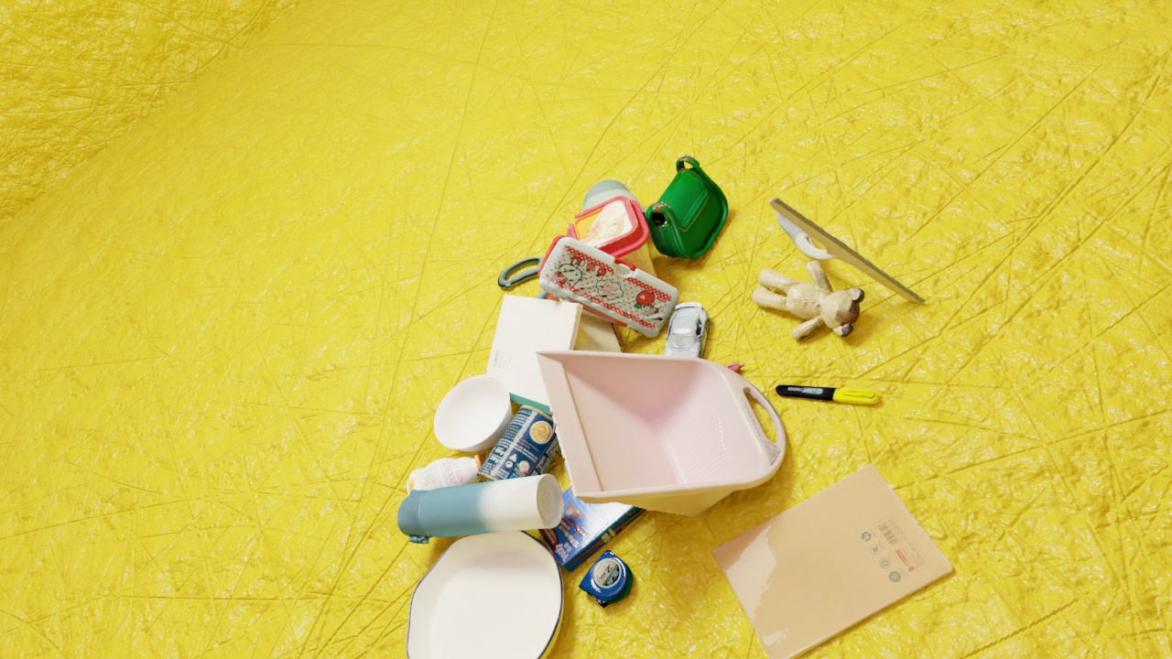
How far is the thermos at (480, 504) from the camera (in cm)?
103.9
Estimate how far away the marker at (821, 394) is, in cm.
102.3
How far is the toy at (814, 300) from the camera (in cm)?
109.9
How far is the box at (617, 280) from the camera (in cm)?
114.9
